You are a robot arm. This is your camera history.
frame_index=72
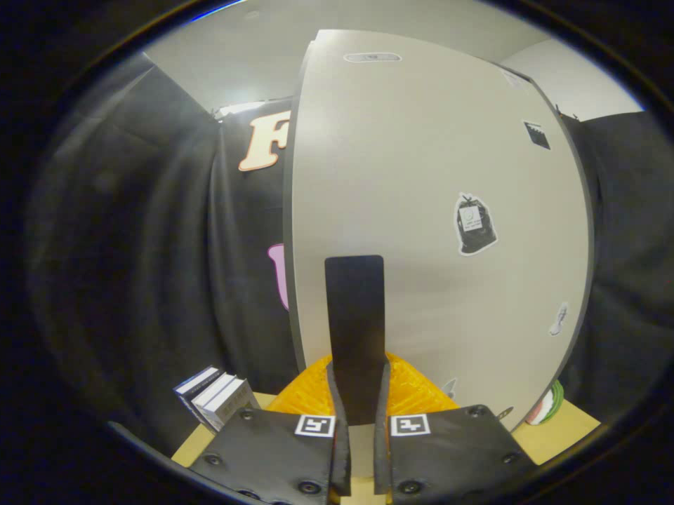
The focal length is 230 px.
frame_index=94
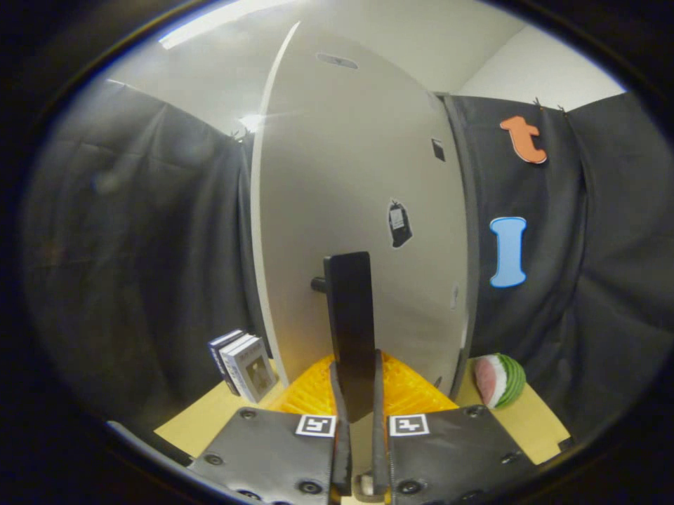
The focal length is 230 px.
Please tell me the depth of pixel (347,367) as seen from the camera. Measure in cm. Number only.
12.2
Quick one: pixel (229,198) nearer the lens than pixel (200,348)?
No.
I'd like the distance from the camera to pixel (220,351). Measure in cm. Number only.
55.9
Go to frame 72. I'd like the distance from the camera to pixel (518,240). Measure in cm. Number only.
15.5
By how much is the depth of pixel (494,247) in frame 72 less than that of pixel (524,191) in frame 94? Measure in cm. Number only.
49.0
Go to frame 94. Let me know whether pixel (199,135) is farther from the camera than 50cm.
Yes.
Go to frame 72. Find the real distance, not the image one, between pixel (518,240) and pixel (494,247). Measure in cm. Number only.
3.0
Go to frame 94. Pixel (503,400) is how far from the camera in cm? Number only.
38.9
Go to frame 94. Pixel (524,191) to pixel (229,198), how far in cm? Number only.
131.6
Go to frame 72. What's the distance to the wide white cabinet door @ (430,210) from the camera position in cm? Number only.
15.8
